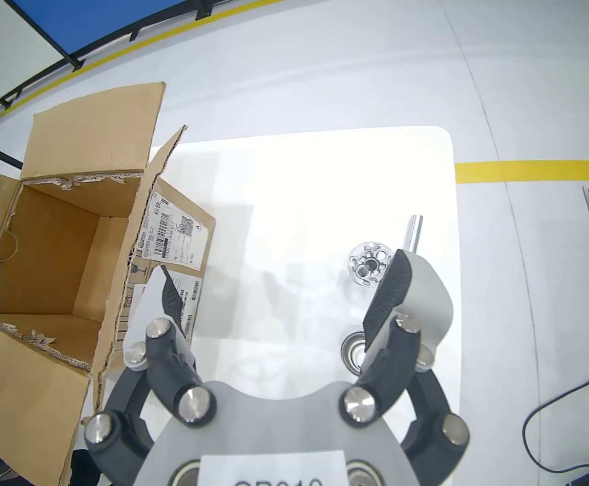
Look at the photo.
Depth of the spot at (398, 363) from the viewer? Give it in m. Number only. 0.069
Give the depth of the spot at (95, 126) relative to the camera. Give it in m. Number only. 0.296
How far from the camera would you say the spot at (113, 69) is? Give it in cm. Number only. 172.1
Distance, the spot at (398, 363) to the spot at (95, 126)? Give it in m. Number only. 0.433
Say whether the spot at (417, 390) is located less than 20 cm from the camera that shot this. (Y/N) Y
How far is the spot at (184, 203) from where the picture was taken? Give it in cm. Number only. 32.1
